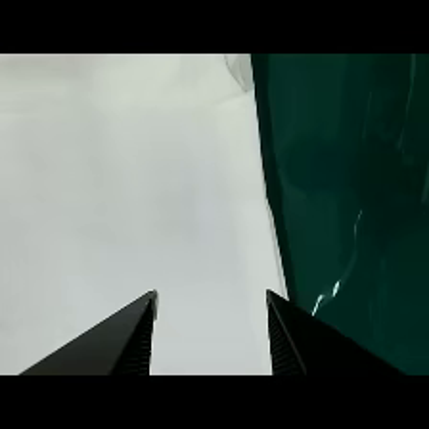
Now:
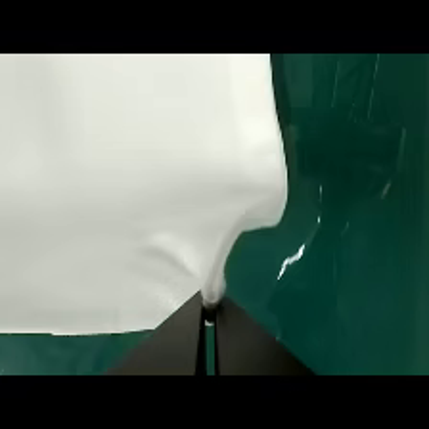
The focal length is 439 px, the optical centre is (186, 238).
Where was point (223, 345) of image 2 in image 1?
on the gripper
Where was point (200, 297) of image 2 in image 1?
on the gripper
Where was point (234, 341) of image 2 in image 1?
on the gripper
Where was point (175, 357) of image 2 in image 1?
on the gripper
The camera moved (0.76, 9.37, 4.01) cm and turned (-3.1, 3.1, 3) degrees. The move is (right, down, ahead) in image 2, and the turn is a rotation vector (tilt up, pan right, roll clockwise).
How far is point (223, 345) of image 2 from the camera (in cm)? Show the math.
Match in image 1: it moves with the camera, so can't triangulate
Depth by eye ≈ 13.0 cm
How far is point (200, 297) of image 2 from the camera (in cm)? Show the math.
Match in image 1: it moves with the camera, so can't triangulate
Depth by eye ≈ 15.7 cm
